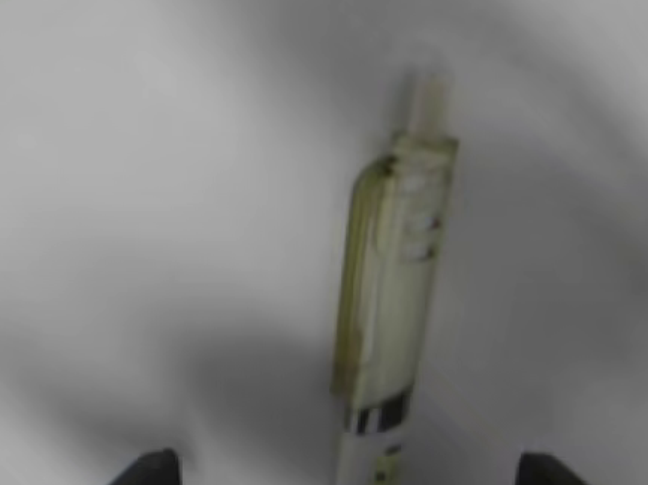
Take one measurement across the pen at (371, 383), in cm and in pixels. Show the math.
Actual size ≈ 1.4 cm
Opposite edges: (334, 377), (410, 390)
Apparent size = √((410 − 334)² + (390 − 377)²) = 77 px
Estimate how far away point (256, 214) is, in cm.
12.7
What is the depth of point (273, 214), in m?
0.127
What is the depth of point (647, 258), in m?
0.133
